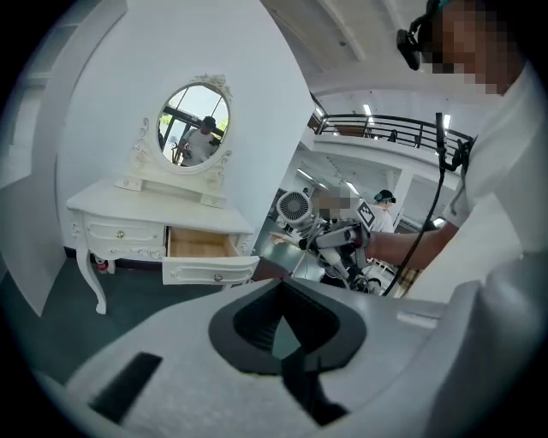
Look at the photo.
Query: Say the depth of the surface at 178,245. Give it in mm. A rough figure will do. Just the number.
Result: 568
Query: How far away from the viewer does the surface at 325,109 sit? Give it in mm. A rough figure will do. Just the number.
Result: 2855
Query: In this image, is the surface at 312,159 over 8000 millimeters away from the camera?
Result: No
